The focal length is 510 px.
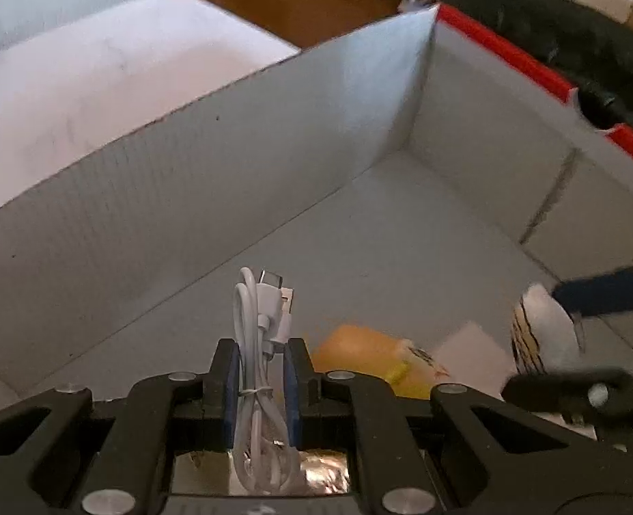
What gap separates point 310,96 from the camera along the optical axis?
230 mm

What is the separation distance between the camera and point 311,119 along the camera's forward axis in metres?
0.242

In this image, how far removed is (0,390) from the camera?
175 millimetres

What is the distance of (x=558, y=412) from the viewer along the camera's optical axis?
0.154 meters

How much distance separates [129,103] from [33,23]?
0.884m

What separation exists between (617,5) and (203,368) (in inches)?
69.83

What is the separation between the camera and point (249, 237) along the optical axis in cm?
27.3

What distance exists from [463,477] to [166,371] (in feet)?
0.611

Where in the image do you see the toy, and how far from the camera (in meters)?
(538,328), 0.171 meters

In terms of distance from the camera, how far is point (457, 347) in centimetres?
25.8

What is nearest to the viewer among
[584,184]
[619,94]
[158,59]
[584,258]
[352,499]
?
[352,499]

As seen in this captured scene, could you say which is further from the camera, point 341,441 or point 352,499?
point 341,441

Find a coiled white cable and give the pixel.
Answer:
(261, 355)

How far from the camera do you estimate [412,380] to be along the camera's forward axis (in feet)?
0.637

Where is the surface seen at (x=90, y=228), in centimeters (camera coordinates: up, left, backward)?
(1.1, 8.7, -18.4)

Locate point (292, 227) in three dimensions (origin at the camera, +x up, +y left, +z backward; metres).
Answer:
(0.017, 0.013, -0.290)

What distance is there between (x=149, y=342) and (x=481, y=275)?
185 millimetres

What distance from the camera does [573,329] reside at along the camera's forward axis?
0.556 ft

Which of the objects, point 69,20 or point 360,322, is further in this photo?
point 69,20
